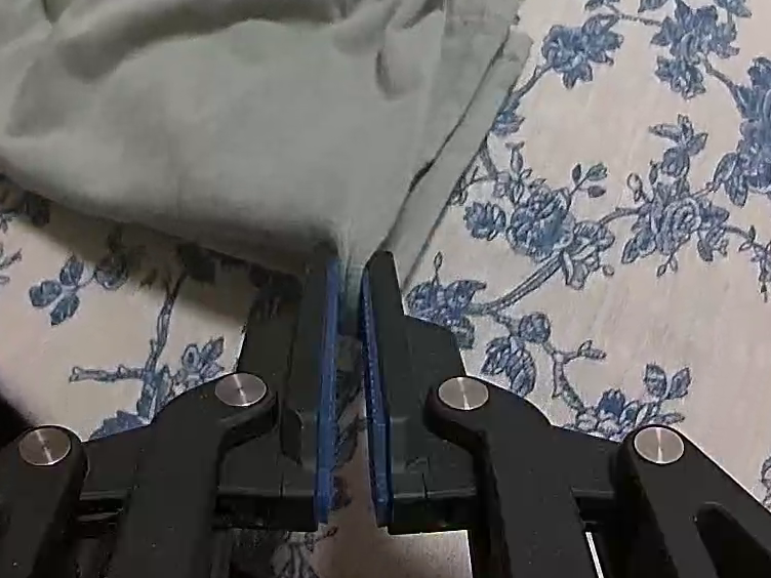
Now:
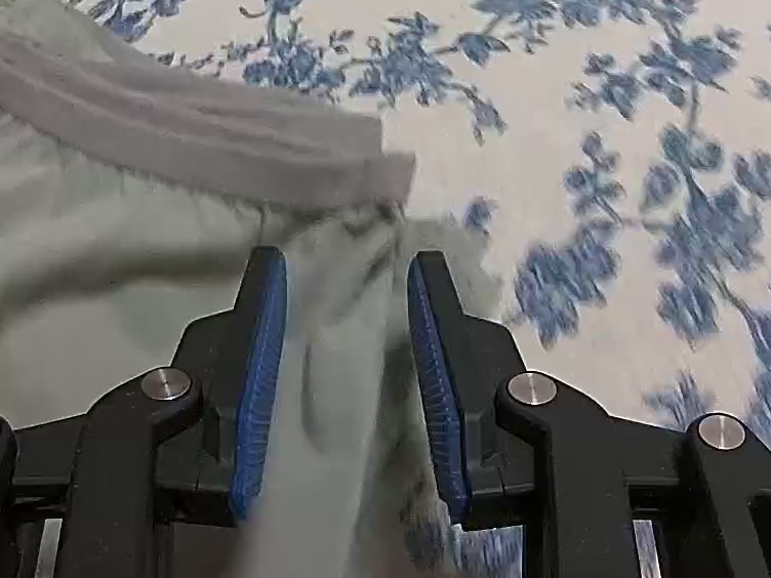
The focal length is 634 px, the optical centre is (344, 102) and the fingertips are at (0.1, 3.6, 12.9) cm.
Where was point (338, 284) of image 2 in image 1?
[405, 8]
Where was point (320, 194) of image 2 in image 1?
out of view
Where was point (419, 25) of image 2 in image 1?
out of view
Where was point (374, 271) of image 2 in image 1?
[431, 4]
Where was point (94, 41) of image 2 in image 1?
out of view
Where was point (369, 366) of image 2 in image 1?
[429, 55]
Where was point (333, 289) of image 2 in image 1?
[402, 11]
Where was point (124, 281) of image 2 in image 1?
[232, 22]
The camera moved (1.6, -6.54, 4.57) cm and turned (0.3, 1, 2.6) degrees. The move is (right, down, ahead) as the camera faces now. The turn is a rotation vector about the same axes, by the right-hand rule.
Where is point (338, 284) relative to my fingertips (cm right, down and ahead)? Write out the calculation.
Same point in image 1: (405, 8)
Lens distortion: small
With the camera's turn undone = (405, 8) rotated by (-0.3, -1, -2.6) degrees = (390, 9)
Parallax in y = 9 - 284 = -275 px
Pixels from centre = 9 - 102 = -93 px
Depth = (focal length · move down - pixels from centre · move ahead) / parallax = (634 · (-6.54) - (-93) · 4.57) / (-275) = (-4146.36 - (-425.01)) / (-275) = -3721.35 / (-275) = 13.5 cm
Right of the camera = (x - centre x) · depth / focal length = (338 - 344) · 13.5 / 634 = -0.1 cm
Down from the camera = (y - centre y) · depth / focal length = (284 - 102) · 13.5 / 634 = 3.9 cm
Offset = (right, down, depth) - fingertips = (-0.1, 3.9, 13.5) - (0.1, 3.6, 12.9) = (-0.2, 0.3, 0.6) cm
Between the fingers? yes
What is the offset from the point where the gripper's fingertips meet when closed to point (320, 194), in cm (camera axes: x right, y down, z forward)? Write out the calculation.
Same point in image 1: out of view, so can't triangulate
Depth by eye ≈ 14.3 cm
Right of the camera = (x - centre x) · depth / focal length = (320 - 344) · 14.3 / 634 = -0.5 cm
Down from the camera = (y - centre y) · depth / focal length = (194 - 102) · 14.3 / 634 = 2.1 cm
Offset = (right, down, depth) - fingertips = (-0.5, 2.1, 14.3) - (0.1, 3.6, 12.9) = (-0.6, -1.5, 1.4) cm
Between the fingers? no
